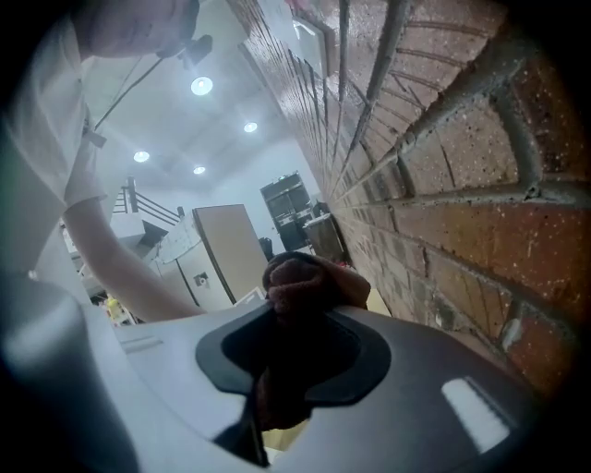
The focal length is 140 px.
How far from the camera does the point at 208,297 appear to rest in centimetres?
168.2

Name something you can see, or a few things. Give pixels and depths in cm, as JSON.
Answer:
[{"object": "cloth", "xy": [300, 286], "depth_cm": 8.4}]

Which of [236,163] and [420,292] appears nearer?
[420,292]

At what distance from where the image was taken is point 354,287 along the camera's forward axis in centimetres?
10.1

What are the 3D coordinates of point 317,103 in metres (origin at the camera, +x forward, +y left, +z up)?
(0.296, -0.058, 0.341)

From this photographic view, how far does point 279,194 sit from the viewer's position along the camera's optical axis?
5.291 m

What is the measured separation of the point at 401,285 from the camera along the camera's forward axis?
10.00 inches

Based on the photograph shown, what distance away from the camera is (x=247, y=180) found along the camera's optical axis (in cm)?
517.3

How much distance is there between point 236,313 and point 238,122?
589.2 cm

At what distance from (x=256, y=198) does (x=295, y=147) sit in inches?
95.14

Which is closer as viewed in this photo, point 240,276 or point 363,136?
point 363,136

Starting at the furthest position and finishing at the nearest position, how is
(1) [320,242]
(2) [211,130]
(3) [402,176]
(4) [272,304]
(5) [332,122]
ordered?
(2) [211,130] → (1) [320,242] → (5) [332,122] → (3) [402,176] → (4) [272,304]

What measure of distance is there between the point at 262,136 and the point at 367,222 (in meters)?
5.844

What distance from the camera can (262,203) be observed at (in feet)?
17.417

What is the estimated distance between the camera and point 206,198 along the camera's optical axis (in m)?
5.349

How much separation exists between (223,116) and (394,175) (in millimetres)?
5722

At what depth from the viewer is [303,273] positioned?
95mm

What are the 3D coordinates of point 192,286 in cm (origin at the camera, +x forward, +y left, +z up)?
(176.1, 156.2, -84.6)
